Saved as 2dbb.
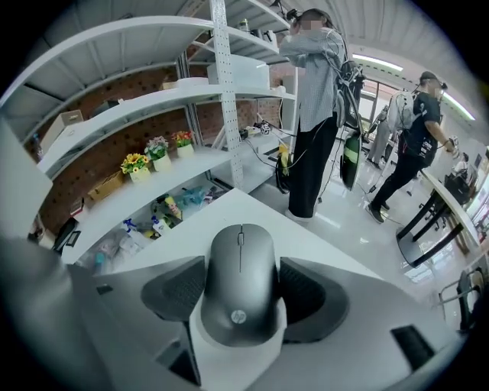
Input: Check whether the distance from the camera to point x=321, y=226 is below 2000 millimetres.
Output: Yes
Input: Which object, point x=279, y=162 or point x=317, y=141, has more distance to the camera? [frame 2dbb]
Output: Point x=279, y=162
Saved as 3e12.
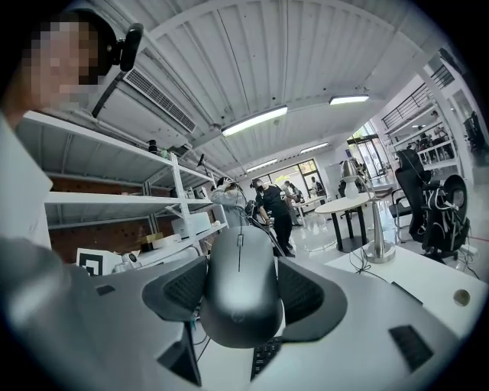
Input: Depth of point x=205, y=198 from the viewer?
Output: ~1689 millimetres
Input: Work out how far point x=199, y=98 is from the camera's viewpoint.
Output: ~1365 millimetres
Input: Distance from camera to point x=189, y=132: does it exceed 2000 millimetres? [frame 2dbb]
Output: No
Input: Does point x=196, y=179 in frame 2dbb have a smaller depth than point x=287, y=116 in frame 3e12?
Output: Yes
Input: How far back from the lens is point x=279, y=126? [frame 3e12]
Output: ~2603 millimetres
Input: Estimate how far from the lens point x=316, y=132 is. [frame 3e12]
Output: ~3223 millimetres
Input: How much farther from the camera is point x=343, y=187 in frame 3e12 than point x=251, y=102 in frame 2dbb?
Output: 942 millimetres
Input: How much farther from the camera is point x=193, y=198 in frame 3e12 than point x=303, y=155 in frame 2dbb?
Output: 679 millimetres
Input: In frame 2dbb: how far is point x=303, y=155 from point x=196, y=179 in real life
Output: ~1137 millimetres
